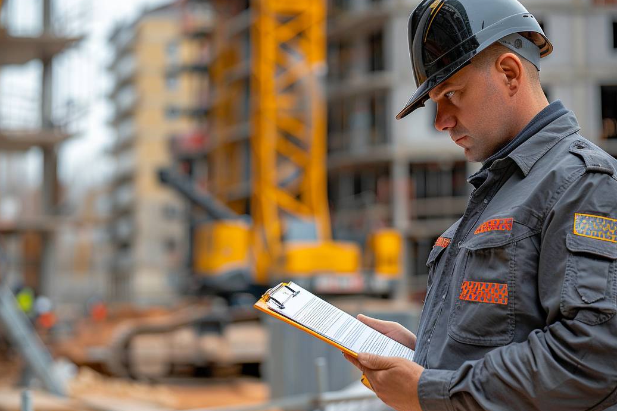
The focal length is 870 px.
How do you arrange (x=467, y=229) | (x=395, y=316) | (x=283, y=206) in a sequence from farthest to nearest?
1. (x=283, y=206)
2. (x=395, y=316)
3. (x=467, y=229)

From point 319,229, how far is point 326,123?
1902 centimetres

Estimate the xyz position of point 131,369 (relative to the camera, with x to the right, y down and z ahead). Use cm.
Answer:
(-396, 367, 1932)

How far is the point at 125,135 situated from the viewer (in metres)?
78.8

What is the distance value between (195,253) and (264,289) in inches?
118

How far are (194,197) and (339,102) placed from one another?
1792 centimetres

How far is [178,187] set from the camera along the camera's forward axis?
886 inches

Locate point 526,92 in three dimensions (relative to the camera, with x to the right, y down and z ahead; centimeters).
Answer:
(55, -29, 221)

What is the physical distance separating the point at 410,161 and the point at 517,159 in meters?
33.3

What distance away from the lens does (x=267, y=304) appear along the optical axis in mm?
2131

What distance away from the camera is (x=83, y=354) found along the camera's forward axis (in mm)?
21428

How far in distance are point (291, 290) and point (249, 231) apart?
20671 mm

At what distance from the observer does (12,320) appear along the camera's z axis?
1404 cm

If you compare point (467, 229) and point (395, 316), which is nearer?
point (467, 229)

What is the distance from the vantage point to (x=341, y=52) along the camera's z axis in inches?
1549

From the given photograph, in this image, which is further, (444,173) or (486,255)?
(444,173)

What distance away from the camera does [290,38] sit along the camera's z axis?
2926cm

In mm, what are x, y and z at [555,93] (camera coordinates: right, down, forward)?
(9356, -4249, 33092)

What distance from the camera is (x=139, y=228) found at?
71853 mm

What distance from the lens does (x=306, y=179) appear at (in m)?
29.2

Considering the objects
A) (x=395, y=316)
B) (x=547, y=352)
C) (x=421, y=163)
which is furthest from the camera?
(x=421, y=163)

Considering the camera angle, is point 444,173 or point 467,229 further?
point 444,173

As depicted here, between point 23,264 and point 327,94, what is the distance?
15149 millimetres
